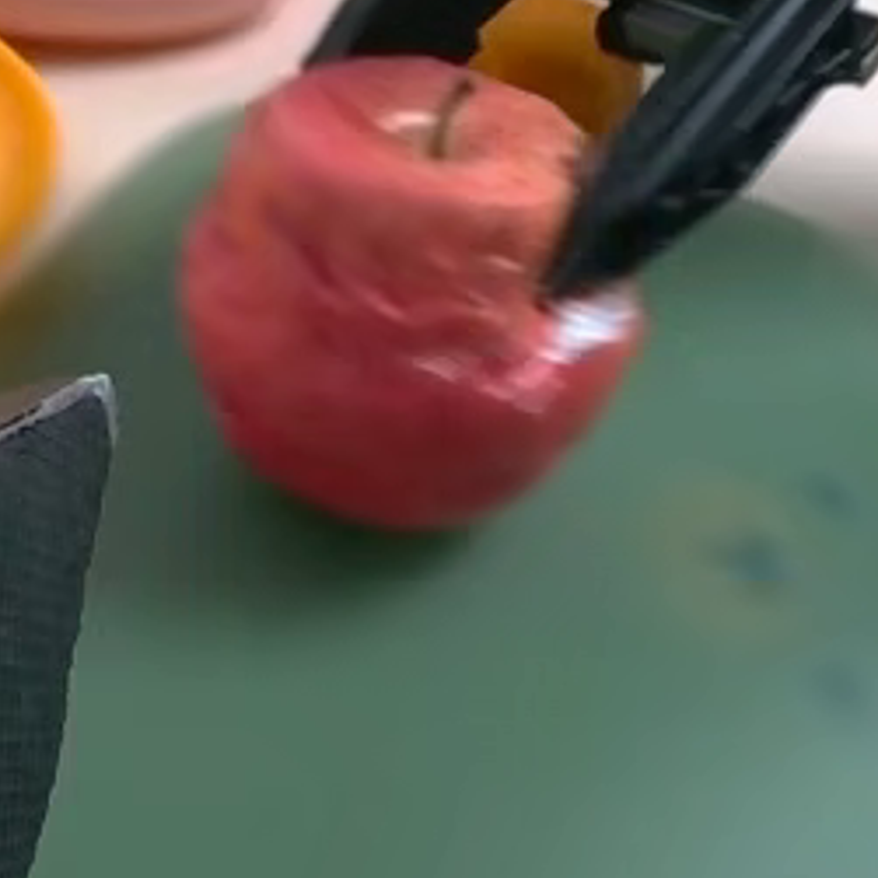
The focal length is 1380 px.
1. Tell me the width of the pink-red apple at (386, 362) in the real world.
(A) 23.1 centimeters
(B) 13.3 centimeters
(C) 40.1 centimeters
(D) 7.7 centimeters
(D)
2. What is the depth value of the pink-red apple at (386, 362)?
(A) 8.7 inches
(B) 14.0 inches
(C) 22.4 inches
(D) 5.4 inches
(A)
